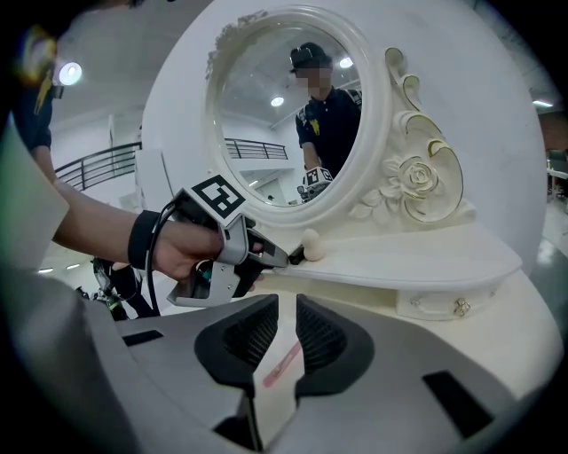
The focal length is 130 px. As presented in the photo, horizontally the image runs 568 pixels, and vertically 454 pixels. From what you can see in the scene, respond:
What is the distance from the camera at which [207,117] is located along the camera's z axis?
0.364 meters

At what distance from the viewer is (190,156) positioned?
53.3cm

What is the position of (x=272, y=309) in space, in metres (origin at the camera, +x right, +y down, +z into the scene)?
(-0.012, 0.064, 0.097)

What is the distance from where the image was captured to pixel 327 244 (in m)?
0.295

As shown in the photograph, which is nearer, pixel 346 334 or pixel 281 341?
pixel 346 334

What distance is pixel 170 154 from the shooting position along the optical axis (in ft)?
2.418

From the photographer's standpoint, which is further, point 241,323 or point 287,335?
point 287,335

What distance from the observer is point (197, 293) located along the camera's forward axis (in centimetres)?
11.8

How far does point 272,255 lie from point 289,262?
6.9 cm

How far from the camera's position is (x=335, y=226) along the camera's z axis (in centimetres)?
28.4

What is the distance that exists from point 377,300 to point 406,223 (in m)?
0.148

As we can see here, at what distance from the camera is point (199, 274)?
0.429 feet

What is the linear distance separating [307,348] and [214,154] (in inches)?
22.22

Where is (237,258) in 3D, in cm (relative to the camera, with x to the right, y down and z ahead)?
(-5.7, 3.4, 14.3)

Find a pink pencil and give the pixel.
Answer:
(282, 364)

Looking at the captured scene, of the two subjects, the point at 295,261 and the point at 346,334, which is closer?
the point at 346,334

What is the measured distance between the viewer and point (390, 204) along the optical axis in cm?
20.3

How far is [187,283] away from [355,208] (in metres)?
0.289
